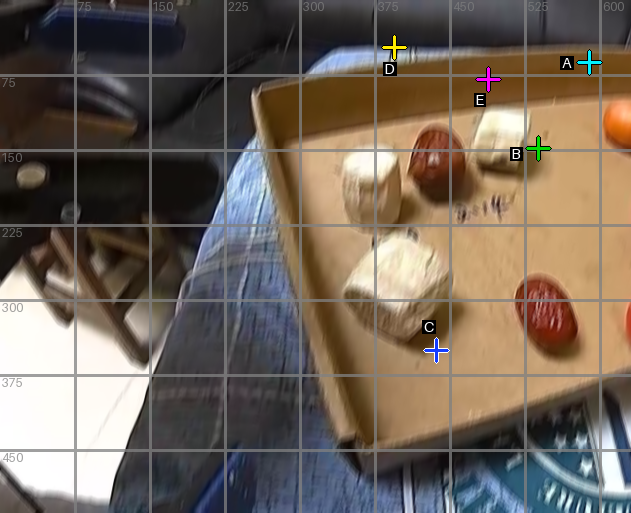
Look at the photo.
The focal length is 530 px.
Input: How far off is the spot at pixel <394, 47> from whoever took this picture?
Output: Roughly 115.1 centimetres.
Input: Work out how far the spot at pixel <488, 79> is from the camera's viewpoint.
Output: About 30.4 centimetres.
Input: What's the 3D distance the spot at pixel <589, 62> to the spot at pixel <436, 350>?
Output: 23.7 centimetres or so.
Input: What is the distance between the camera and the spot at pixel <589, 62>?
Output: Approximately 30.5 centimetres.
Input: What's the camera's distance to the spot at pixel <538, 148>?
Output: 28.1 centimetres or so.
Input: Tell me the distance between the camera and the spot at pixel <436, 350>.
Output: Its depth is about 20.3 centimetres.
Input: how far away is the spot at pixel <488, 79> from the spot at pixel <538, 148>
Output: About 5.7 centimetres, straight-line.
